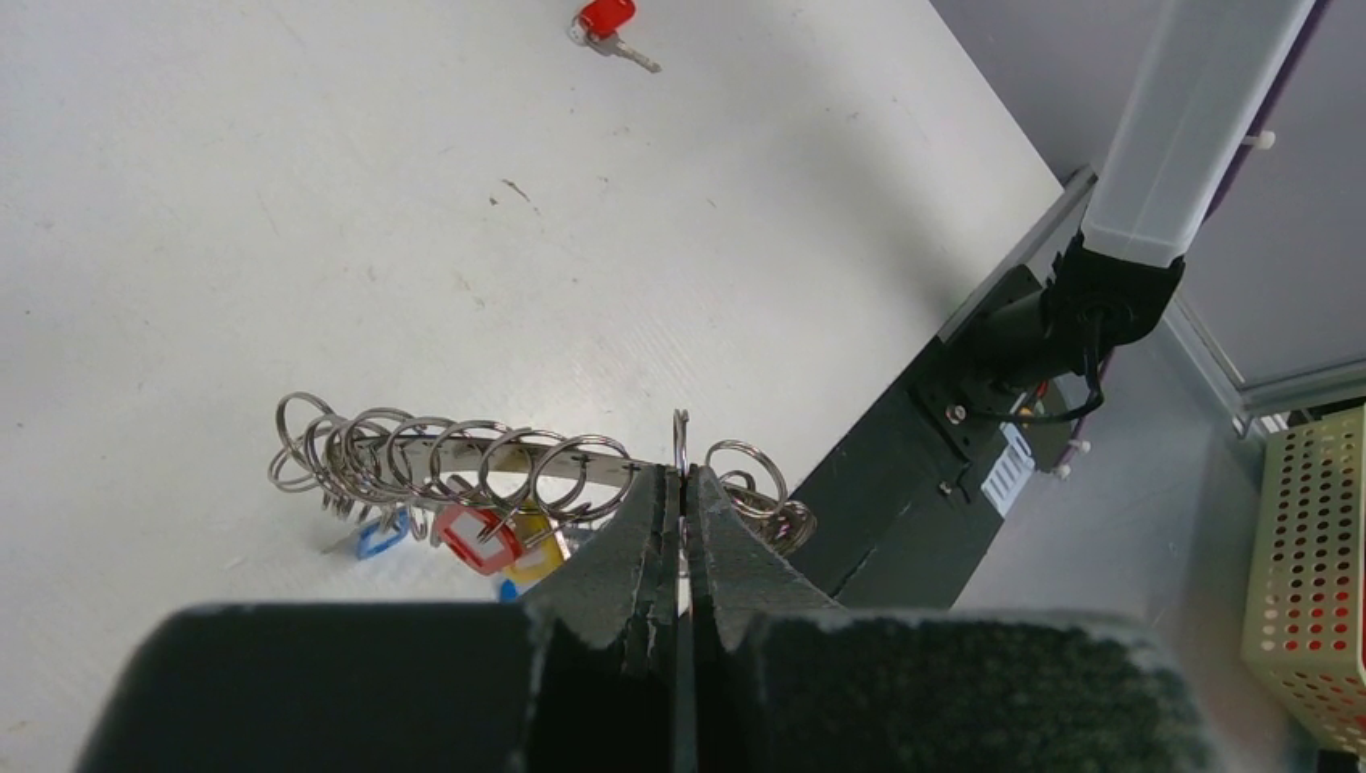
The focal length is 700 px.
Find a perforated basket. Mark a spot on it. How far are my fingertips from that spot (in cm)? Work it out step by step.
Where the fingertips would meet: pixel (683, 480), depth ≈ 14.9 cm
Perforated basket: pixel (1302, 628), depth ≈ 57.0 cm
Ahead = object depth − fingertip depth = 57.0 − 14.9 = 42.1 cm
Right of the fingertips ≈ 50.7 cm
Down from the fingertips ≈ 17.6 cm
Total distance = √(ahead² + right² + down²) = √(42.1² + 50.7² + 17.6²) = 68.2 cm
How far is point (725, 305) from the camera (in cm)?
43.7
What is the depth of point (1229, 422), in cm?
70.4
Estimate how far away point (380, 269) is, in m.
0.342
